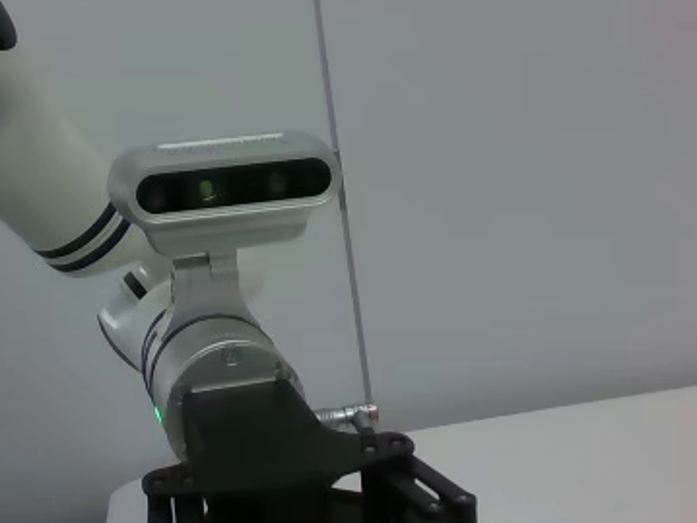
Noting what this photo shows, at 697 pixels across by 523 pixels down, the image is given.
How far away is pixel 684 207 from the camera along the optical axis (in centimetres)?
92.8

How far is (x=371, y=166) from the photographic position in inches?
35.76

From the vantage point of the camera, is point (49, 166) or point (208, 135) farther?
point (208, 135)

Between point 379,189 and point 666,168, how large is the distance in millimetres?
218

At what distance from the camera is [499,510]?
2.459ft

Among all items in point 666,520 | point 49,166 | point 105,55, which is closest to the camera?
point 49,166

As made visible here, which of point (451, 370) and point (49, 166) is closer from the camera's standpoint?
point (49, 166)

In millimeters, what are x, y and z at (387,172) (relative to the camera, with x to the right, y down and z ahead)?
(30, -69, 910)

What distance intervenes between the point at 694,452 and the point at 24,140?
0.504 meters

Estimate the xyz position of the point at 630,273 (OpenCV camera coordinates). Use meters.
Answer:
(0.216, 0.008, 0.935)

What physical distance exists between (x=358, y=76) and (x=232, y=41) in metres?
0.100

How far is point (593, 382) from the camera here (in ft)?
3.109

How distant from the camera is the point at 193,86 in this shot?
0.887m

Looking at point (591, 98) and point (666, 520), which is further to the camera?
point (591, 98)

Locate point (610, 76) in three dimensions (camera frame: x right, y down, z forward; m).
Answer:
(0.197, -0.140, 0.907)

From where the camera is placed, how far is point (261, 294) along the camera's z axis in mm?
922

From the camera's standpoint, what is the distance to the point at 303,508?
1.318 feet

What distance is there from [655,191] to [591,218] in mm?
52

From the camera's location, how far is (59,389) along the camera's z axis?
34.99 inches

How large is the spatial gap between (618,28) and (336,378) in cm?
34.3

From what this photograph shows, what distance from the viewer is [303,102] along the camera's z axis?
35.28 inches

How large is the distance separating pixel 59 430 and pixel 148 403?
0.234ft

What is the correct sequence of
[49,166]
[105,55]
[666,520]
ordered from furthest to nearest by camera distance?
[105,55] → [666,520] → [49,166]
